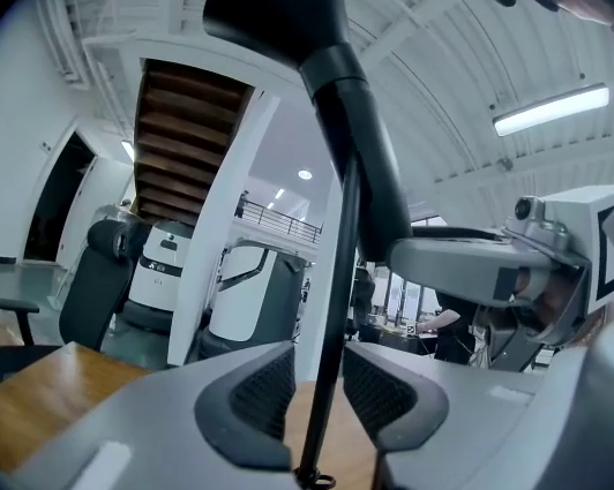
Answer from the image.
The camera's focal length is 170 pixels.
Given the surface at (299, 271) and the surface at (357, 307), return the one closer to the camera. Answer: the surface at (299, 271)
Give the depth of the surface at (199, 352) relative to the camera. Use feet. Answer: 3.9 ft
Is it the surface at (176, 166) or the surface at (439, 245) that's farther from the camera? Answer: the surface at (176, 166)
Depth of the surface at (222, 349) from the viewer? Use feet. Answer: 3.8 ft
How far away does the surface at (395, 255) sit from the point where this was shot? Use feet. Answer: 0.3 ft
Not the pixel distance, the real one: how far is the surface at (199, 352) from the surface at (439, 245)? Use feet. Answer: 5.7 ft
